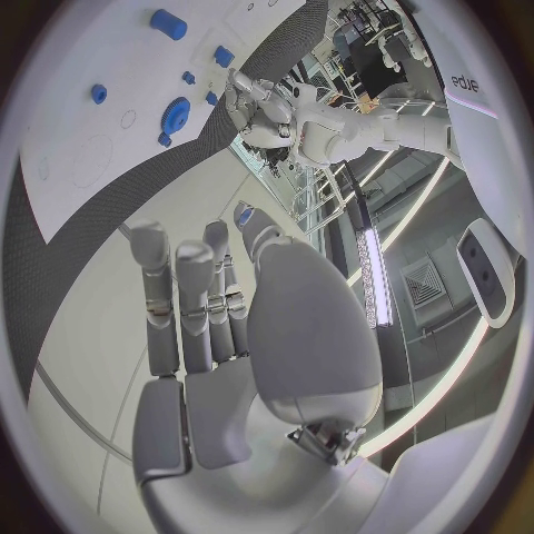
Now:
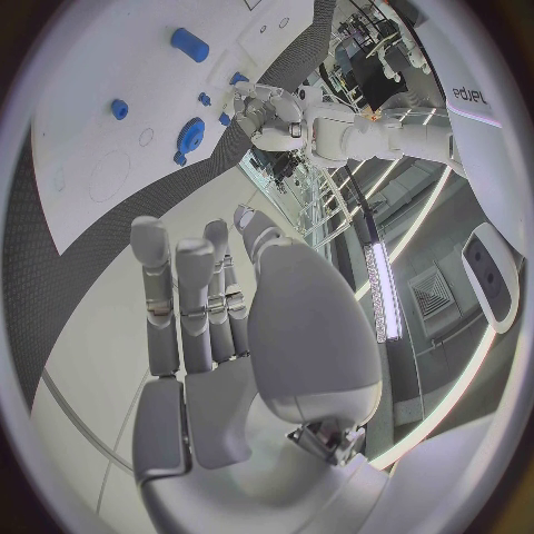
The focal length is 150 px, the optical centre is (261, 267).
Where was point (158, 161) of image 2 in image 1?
[142, 143]
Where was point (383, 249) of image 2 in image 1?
[375, 236]
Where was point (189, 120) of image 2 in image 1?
[173, 100]
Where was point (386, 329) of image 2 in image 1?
[377, 316]
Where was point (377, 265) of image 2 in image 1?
[369, 252]
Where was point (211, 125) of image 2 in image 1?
[197, 104]
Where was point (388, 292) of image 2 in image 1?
[379, 278]
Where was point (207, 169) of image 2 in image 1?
[195, 151]
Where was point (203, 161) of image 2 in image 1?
[190, 143]
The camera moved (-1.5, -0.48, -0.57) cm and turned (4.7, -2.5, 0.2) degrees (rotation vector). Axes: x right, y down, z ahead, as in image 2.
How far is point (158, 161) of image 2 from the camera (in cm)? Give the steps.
Match in image 1: (142, 143)
Lens distortion: too large to triangulate
Estimated depth ~ 19.9 cm
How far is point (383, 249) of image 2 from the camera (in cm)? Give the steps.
Match in image 1: (375, 236)
Lens distortion: too large to triangulate
Estimated depth ~ 56.0 cm
